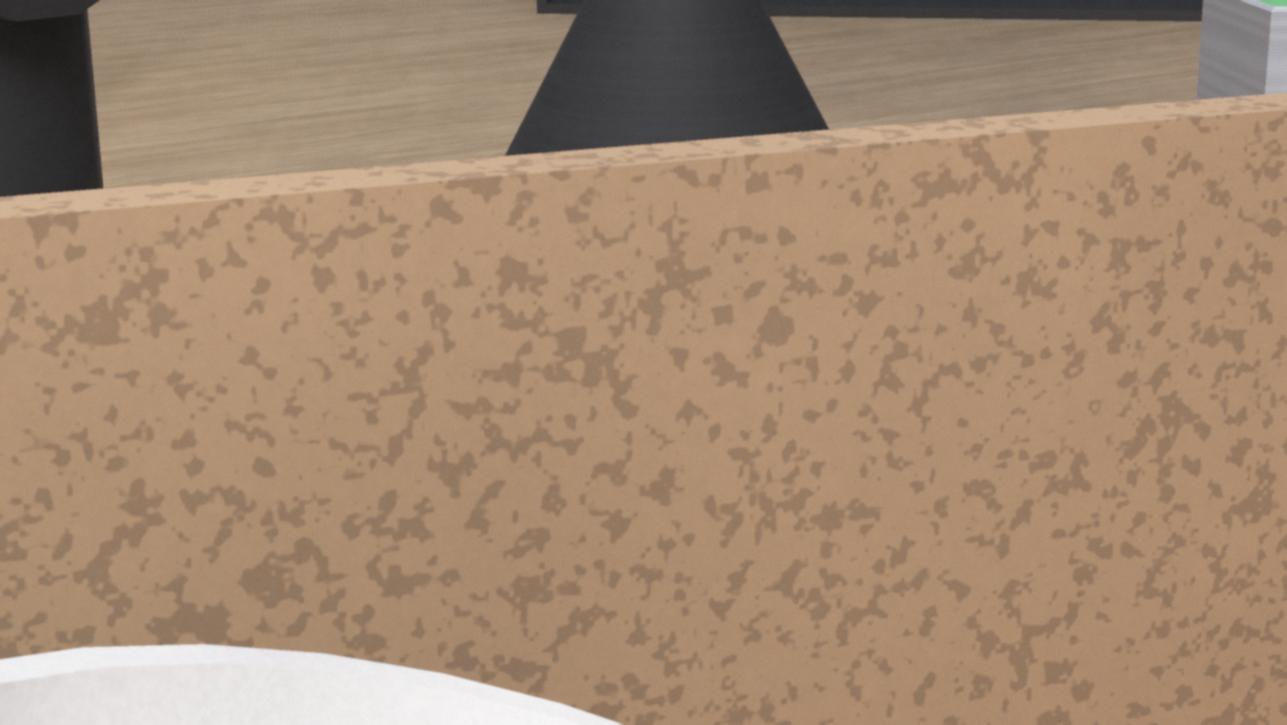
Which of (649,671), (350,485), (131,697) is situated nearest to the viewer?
(131,697)

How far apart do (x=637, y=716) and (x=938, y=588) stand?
0.138ft

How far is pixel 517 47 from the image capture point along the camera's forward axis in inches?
59.44

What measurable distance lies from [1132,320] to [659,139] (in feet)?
0.397

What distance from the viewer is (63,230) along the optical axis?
20.8 centimetres

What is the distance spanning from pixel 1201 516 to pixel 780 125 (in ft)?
0.407

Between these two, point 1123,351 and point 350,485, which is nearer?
point 350,485

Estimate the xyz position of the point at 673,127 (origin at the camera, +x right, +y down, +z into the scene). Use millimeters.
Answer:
(5, -41, 359)

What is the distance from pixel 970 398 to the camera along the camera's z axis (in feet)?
0.830

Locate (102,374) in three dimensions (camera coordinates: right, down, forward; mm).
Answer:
(-57, 1, 214)

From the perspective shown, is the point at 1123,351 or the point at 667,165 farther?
the point at 1123,351

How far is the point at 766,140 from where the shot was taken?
0.242m

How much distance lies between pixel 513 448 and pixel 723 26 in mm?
152

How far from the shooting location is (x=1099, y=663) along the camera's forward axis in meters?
0.272

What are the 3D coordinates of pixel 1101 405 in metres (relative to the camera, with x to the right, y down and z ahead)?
(0.059, 0.005, 0.260)

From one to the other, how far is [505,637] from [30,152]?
0.751ft

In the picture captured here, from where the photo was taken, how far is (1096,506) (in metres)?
0.264

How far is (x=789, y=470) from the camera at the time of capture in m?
0.247

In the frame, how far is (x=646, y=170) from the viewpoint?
229mm

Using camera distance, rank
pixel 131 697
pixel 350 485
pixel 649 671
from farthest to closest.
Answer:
pixel 649 671, pixel 350 485, pixel 131 697

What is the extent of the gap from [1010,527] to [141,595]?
0.109 meters

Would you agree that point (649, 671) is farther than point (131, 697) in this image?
Yes

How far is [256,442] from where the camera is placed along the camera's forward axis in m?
0.222
